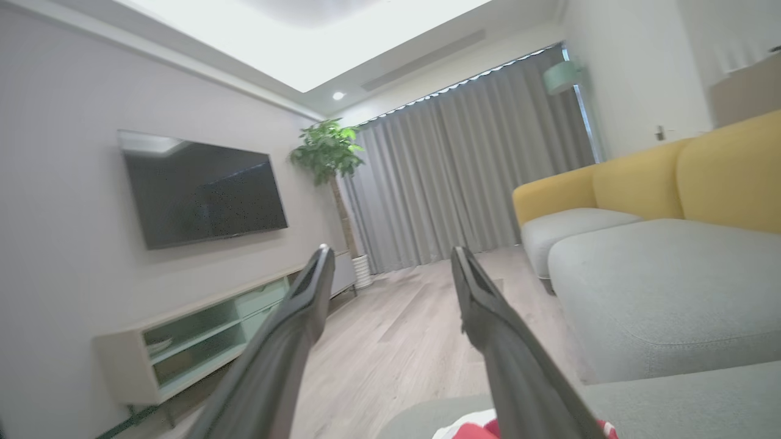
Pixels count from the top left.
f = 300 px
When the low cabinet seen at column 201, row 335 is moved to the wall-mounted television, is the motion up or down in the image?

up

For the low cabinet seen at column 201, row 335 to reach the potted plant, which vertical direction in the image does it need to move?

up

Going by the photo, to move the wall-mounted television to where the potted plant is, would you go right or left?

right

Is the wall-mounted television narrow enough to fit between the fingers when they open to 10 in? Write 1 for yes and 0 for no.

0

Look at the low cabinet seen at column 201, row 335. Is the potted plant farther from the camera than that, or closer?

farther

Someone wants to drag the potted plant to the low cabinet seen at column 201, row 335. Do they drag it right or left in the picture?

left

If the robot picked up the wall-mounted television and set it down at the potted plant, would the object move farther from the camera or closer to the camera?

farther

